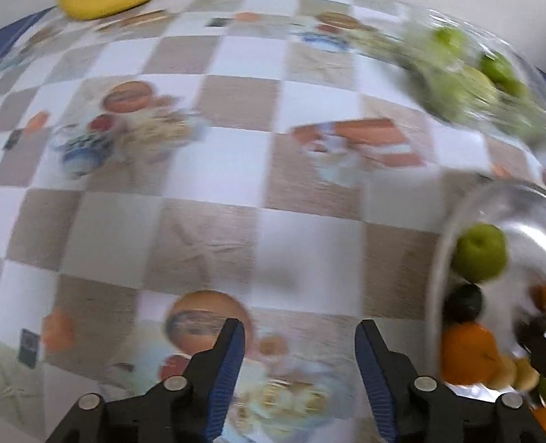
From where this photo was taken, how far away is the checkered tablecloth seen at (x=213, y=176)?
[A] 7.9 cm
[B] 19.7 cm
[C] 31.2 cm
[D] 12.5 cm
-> B
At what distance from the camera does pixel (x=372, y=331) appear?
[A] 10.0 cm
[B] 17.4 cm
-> A
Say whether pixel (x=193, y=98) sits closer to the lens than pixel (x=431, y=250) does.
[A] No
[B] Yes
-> A
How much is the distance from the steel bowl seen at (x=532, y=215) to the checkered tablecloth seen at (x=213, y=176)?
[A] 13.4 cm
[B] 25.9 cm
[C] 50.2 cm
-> B
